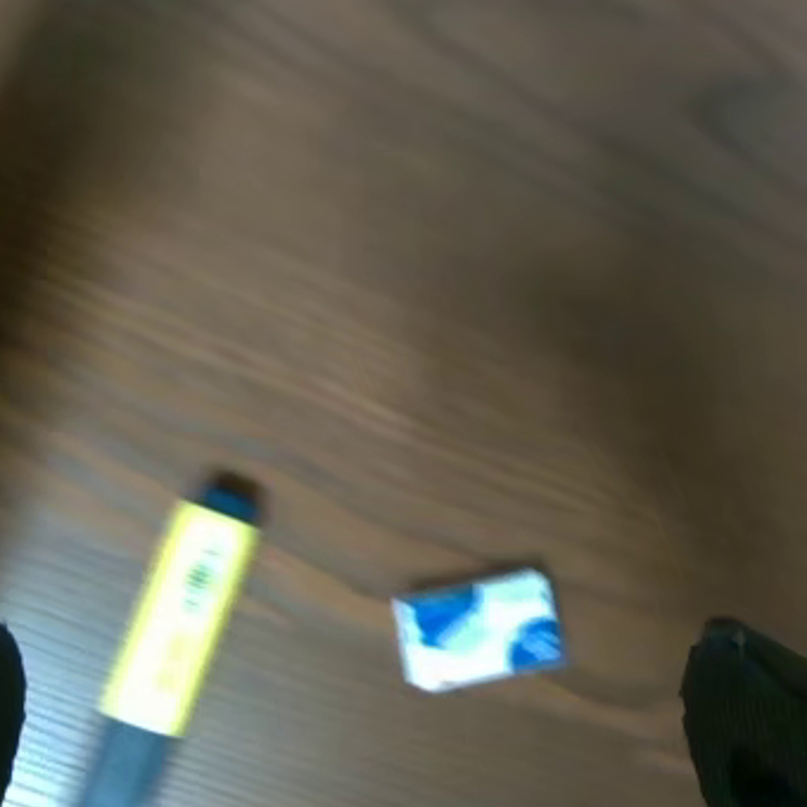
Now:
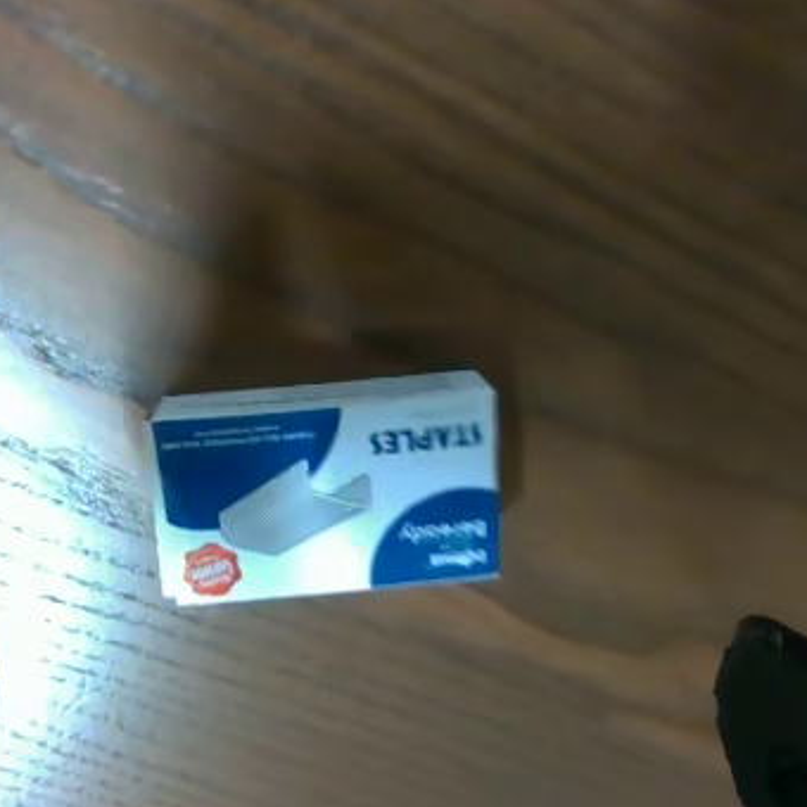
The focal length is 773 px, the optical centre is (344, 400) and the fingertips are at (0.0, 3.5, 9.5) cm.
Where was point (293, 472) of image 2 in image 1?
[465, 616]
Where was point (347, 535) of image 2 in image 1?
[494, 644]
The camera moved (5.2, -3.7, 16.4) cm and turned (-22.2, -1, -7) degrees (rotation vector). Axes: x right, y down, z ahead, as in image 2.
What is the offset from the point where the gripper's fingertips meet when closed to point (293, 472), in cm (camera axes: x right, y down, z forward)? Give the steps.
Same point in image 1: (465, 616)
Lens distortion: small
With the camera's turn undone = (465, 616) rotated by (22.2, 1, 7) degrees = (466, 325)
Parallax in x = 466 - 293 = 173 px
Pixels from centre = 466 - 344 = 122 px
Depth = (focal length * move right - pixels from centre * move ahead) / parallax = (773 * 5.2 - 122 * 16.4) / 173 = (4019.6 - 2000.8) / 173 = 2018.8 / 173 = 11.7 cm
Right of the camera = (x - centre x) * depth / focal length = (293 - 344) * 11.7 / 773 = -0.8 cm
Down from the camera = (y - centre y) * depth / focal length = (472 - 400) * 11.7 / 773 = 1.1 cm
From the fingertips = (right, down, depth) - fingertips = (-0.8, 1.1, 11.7) - (0.0, 3.5, 9.5) = (-0.8, -2.4, 2.2) cm
Between the fingers? no
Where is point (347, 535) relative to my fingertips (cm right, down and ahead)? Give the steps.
Same point in image 1: (494, 644)
Lens distortion: small
With the camera's turn undone = (494, 644) rotated by (22.2, 1, 7) degrees = (489, 354)
Parallax in y = 354 - 535 = -181 px
Pixels from centre = 354 - 400 = -46 px
Depth = (focal length * move down - pixels from centre * move ahead) / parallax = (773 * (-3.7) - (-46) * 16.4) / (-181) = (-2860.1 - (-754.4)) / (-181) = -2105.7 / (-181) = 11.6 cm
Right of the camera = (x - centre x) * depth / focal length = (347 - 344) * 11.6 / 773 = 0.0 cm
Down from the camera = (y - centre y) * depth / focal length = (535 - 400) * 11.6 / 773 = 2.0 cm
From the fingertips = (right, down, depth) - fingertips = (0.0, 2.0, 11.6) - (0.0, 3.5, 9.5) = (0.0, -1.5, 2.1) cm
Between the fingers? no
